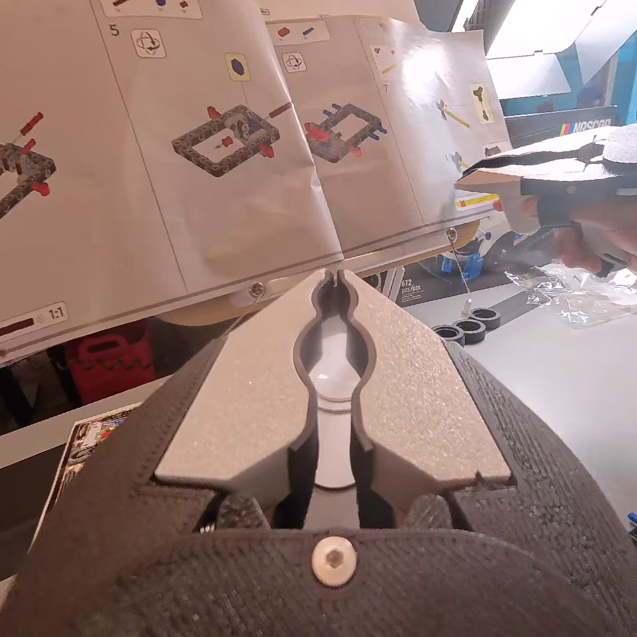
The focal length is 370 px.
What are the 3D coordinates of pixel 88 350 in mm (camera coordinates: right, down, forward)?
(-967, 122, 1634)

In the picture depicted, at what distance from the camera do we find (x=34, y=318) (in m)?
0.219

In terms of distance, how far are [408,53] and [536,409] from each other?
13.82 inches

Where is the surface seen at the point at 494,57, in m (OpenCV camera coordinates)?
(0.281, -0.418, 0.559)

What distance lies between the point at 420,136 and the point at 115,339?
169.4 centimetres

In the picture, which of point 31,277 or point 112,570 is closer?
point 112,570

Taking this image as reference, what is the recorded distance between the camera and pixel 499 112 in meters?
0.384

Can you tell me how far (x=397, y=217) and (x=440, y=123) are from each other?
4.87 inches

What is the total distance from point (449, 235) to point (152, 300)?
251 mm

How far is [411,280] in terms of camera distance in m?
0.573

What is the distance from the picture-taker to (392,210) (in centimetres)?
29.7

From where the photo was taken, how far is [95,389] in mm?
1658

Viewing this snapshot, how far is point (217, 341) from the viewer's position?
0.320 feet

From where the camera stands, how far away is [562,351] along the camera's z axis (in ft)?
1.389

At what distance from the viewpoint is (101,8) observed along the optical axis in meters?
0.210

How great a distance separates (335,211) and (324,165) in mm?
37

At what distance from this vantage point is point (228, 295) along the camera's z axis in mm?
256

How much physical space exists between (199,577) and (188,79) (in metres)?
0.264

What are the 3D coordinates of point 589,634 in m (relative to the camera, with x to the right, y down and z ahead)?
(0.032, 0.037, 0.044)
